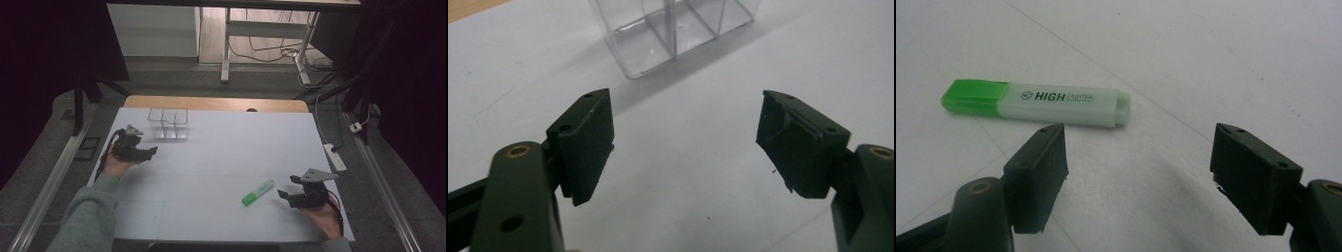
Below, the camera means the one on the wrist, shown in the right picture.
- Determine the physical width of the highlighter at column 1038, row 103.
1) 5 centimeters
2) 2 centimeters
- 2
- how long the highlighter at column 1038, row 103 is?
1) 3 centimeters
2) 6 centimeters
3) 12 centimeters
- 3
